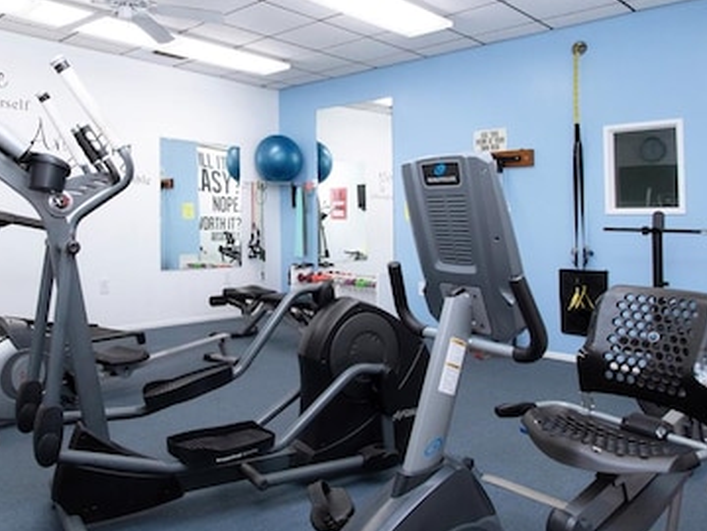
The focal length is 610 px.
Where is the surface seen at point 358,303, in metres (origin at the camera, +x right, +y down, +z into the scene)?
(0.01, 0.17, 2.89)

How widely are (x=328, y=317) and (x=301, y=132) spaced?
4.92 metres

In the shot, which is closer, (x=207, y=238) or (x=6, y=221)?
(x=6, y=221)

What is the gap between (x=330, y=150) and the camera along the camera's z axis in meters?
8.27

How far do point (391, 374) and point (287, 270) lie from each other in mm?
4830

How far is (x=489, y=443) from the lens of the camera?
11.1 feet

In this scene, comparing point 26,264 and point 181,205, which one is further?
point 181,205

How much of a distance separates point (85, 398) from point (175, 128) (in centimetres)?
457

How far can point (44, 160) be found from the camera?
7.49 feet

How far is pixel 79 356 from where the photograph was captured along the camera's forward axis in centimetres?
241

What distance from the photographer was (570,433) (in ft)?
5.91

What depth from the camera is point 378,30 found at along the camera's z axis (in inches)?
205

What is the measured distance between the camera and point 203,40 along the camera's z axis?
5.41 m

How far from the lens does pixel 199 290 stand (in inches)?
266

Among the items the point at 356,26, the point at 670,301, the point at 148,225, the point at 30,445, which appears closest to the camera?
the point at 670,301

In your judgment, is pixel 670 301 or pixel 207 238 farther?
pixel 207 238

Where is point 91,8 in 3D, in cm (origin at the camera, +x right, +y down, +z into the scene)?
(-210, -205, 448)

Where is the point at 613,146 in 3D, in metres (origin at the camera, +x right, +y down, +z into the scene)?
(2.11, -1.00, 5.20)

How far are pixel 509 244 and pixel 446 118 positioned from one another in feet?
15.8

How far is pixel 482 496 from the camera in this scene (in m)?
1.62

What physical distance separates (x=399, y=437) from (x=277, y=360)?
235 cm

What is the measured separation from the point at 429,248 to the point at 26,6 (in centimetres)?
436

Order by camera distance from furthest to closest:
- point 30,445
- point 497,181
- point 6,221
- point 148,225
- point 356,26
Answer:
point 148,225, point 356,26, point 6,221, point 30,445, point 497,181
